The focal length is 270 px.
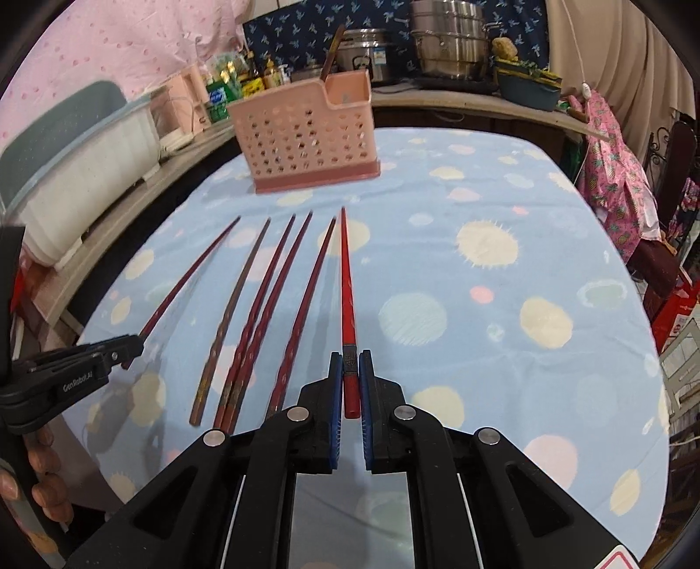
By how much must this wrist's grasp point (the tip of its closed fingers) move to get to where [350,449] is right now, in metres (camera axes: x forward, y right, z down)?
(0.008, -0.002, 0.052)

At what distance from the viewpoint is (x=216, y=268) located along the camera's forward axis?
26.6cm

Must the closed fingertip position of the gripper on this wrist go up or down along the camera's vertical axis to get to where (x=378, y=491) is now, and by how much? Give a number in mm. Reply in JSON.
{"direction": "down", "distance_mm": 71}

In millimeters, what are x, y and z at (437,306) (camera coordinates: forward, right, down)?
(191, 62, 9)

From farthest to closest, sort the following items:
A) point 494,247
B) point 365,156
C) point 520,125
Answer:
point 520,125 → point 365,156 → point 494,247

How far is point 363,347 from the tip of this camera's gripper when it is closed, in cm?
5.2

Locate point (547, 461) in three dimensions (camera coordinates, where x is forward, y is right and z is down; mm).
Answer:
(104, 115, 98)

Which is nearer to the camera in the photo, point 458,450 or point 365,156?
point 458,450

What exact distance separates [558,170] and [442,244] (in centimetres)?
31.1

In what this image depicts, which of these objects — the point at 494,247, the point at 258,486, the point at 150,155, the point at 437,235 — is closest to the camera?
the point at 258,486

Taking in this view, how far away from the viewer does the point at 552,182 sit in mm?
285

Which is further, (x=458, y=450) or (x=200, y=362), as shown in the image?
(x=200, y=362)

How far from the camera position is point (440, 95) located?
2.010 ft

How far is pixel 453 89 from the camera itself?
666 millimetres

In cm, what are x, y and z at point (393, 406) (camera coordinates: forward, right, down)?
(7.9, 1.3, 3.5)

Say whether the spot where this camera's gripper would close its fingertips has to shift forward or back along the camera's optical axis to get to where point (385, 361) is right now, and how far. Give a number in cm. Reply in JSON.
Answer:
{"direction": "forward", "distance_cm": 4.2}

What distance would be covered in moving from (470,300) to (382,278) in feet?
0.236

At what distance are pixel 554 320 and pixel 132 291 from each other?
18.19 inches

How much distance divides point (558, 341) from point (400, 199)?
0.708 feet

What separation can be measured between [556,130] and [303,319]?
0.943m

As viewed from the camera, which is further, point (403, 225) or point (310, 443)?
point (403, 225)

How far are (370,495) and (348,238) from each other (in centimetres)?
21.4

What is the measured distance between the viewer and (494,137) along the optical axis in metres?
0.415

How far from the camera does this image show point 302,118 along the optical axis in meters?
0.274

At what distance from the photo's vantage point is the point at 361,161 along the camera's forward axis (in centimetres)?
32.1

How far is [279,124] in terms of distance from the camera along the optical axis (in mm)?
280

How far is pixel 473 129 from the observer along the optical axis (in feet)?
2.200
